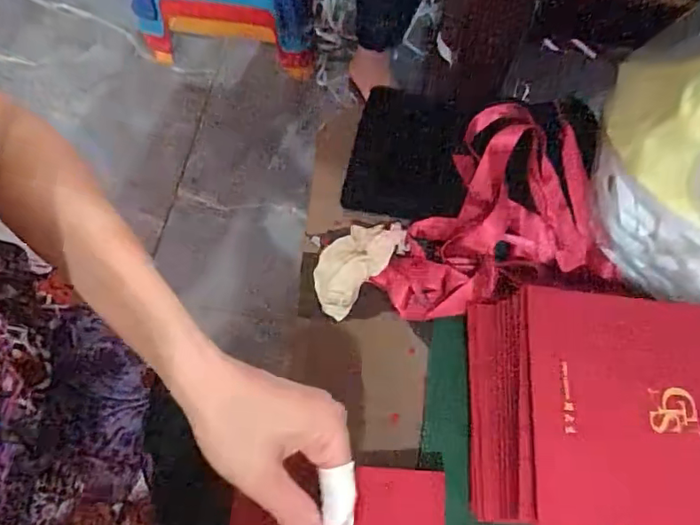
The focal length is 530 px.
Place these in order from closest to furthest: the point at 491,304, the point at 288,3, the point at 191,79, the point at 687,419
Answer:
the point at 687,419, the point at 491,304, the point at 288,3, the point at 191,79

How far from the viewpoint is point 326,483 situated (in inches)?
11.53

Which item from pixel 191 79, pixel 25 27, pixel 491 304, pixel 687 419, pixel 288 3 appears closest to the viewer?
pixel 687 419

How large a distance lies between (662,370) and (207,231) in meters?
0.830

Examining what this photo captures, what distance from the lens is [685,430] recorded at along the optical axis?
314 millimetres

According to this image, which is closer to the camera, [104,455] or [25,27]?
[104,455]

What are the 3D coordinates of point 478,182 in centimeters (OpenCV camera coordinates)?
(9.7, -6.1, 39.8)

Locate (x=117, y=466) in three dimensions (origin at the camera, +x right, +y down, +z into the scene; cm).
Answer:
(-18.0, 15.9, 41.4)

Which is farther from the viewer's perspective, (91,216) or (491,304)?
(491,304)

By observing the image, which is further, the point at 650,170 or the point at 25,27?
the point at 25,27

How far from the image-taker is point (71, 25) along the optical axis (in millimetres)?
1185

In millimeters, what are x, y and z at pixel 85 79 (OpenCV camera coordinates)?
(-579, -401, 1171)

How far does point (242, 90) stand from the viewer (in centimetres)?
110.6

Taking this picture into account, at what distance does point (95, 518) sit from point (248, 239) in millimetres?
654

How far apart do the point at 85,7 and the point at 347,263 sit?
1.086m

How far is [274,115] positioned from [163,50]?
24.9 centimetres

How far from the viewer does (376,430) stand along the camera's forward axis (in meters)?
0.385

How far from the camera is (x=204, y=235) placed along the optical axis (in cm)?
100.3

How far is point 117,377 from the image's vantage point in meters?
0.430

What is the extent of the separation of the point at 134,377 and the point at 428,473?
249mm

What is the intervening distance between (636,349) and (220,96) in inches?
38.89

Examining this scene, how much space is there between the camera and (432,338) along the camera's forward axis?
15.76 inches

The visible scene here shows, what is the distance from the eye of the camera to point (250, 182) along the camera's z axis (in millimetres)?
1052
